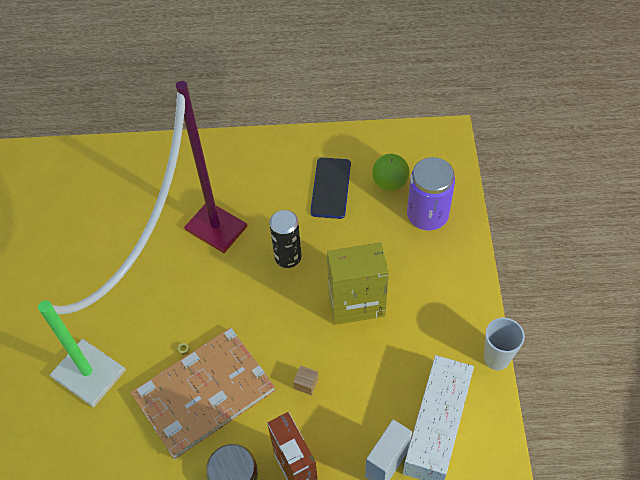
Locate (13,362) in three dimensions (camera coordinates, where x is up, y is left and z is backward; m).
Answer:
(-0.226, 0.567, -1.593)

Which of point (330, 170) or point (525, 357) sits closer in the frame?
point (330, 170)

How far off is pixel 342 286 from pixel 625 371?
122.1cm

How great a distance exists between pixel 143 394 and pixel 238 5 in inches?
78.34

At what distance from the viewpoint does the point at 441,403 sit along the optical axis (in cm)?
145.3

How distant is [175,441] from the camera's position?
148.5cm

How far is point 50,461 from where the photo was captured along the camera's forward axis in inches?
58.76

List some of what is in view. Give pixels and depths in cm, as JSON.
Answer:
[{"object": "box", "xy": [438, 420], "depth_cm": 143.8}]

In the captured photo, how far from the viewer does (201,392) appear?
1531 millimetres

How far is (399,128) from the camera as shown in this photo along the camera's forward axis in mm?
1857

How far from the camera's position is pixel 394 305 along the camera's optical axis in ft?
5.36

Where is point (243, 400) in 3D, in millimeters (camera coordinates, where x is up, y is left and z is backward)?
(-283, 135, -1521)

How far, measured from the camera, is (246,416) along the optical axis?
1.52 meters

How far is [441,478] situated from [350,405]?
210 millimetres

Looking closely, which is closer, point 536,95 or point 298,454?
point 298,454

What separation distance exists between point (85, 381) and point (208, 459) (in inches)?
11.00

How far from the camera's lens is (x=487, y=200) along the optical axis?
2680 millimetres

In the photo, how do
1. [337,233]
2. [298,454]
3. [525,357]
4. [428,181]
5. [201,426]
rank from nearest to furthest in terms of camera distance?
[298,454] → [201,426] → [428,181] → [337,233] → [525,357]
